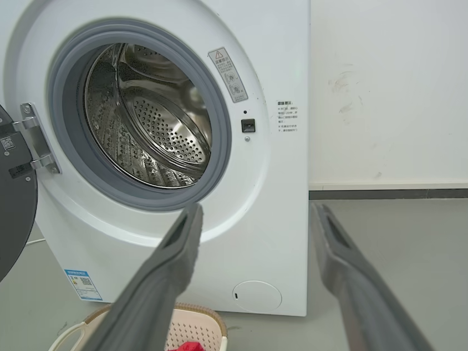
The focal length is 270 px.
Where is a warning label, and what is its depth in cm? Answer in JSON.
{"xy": [220, 56], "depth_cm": 40.8}
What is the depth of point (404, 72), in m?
0.885
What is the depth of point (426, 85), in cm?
89.4
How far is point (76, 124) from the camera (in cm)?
53.2
